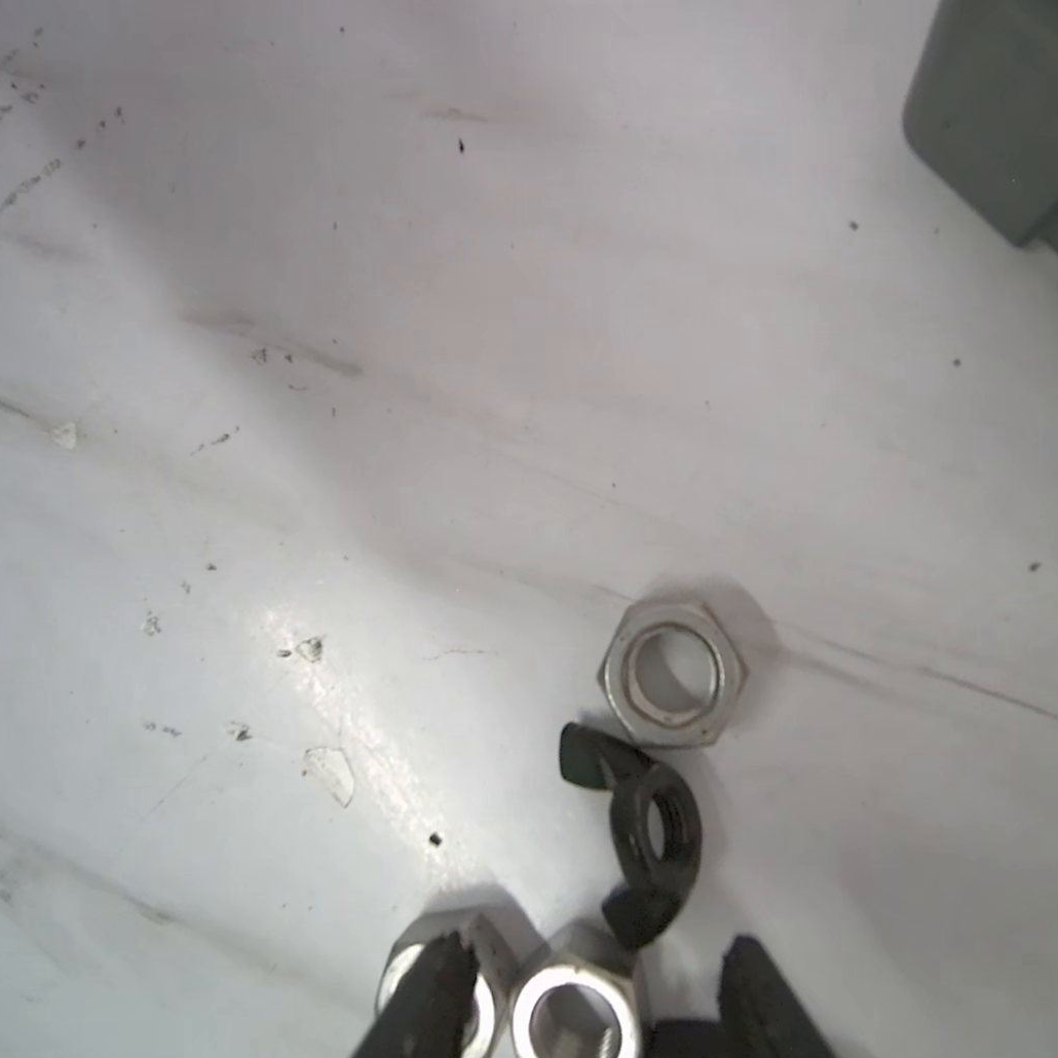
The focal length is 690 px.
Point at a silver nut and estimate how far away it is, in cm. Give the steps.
Location: (669, 716)
Endpoints: (600, 673), (745, 673)
Apparent span = 745 − 600 = 145 px
Actual span ≈ 2.5 cm
Distance = focal length × actual span ÷ apparent span = 690 × 2.5 ÷ 145 = 11.9 cm
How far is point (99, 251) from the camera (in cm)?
15.4
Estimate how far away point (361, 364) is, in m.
0.142
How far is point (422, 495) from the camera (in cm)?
14.0
